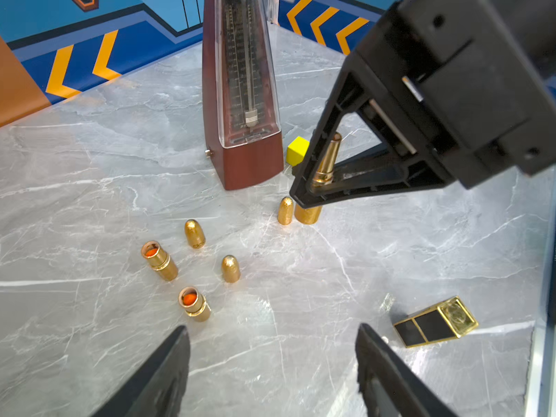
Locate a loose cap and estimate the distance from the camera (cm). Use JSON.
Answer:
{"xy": [285, 211], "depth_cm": 28.2}

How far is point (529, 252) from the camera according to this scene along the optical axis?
0.307 meters

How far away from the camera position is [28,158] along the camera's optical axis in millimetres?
326

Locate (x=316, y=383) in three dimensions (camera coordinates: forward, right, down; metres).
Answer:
(0.218, 0.035, 0.150)

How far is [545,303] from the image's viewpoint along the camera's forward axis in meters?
0.275

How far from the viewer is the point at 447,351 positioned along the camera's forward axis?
241 mm

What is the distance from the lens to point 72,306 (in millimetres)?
234

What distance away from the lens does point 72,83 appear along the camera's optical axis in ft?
1.395

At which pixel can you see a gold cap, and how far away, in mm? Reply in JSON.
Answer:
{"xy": [194, 234], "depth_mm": 256}

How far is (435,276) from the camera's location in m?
0.281

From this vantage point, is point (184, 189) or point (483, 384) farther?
point (184, 189)

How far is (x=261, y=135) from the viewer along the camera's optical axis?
0.286 meters

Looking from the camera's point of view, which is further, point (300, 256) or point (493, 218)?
point (493, 218)

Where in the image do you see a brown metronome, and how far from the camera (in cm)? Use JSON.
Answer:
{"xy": [242, 108], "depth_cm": 25.9}

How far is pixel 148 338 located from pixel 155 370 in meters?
0.194

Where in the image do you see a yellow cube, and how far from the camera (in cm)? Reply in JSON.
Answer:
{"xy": [297, 150], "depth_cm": 33.1}

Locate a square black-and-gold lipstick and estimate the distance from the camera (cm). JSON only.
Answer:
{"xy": [435, 321], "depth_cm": 19.3}

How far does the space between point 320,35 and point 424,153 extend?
692 mm

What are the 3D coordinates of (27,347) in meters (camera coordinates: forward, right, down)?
(0.213, -0.230, 0.120)

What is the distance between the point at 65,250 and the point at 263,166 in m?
0.247

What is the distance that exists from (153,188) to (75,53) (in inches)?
12.48

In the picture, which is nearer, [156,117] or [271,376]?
[271,376]
